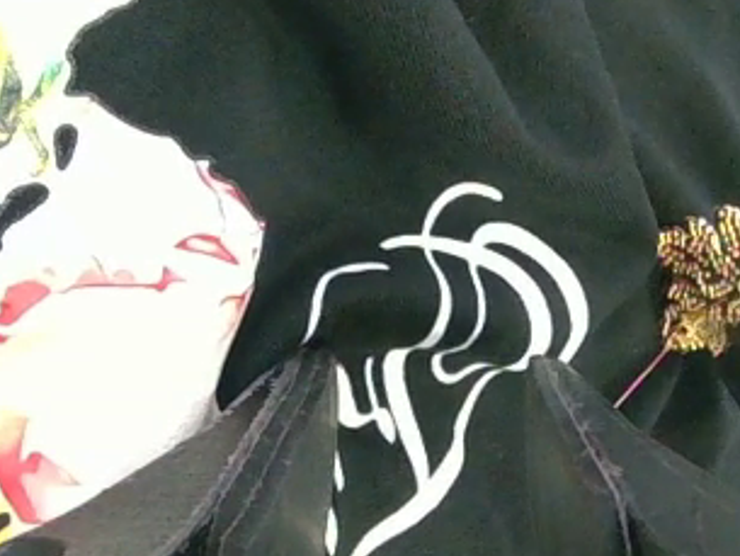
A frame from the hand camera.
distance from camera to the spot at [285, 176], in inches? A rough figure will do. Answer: 5 inches
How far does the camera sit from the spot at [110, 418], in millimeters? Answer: 126 millimeters
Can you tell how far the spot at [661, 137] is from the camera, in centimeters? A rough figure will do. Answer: 21 centimeters
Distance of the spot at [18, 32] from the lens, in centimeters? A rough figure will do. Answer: 11 centimeters
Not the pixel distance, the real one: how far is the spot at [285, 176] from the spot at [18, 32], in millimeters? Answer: 40 millimeters
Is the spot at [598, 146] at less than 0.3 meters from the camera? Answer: Yes
